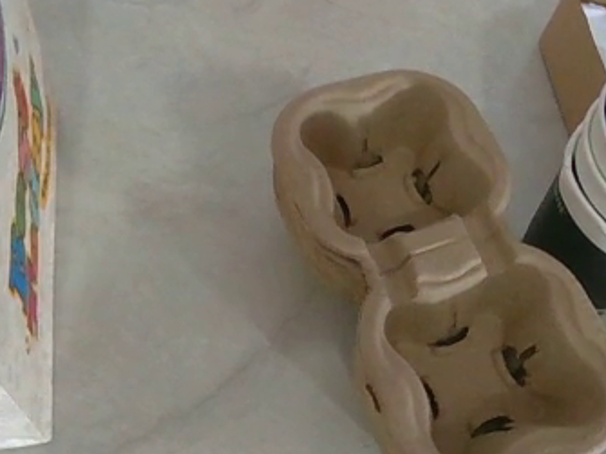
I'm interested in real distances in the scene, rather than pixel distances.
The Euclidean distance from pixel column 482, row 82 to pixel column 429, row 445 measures 0.297 m.
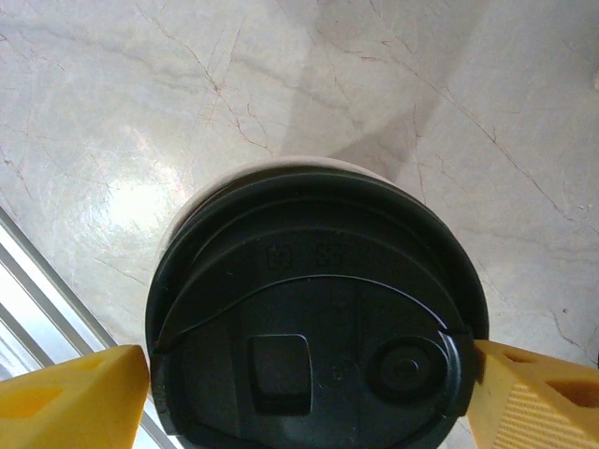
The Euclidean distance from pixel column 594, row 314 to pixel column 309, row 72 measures 0.209 m.
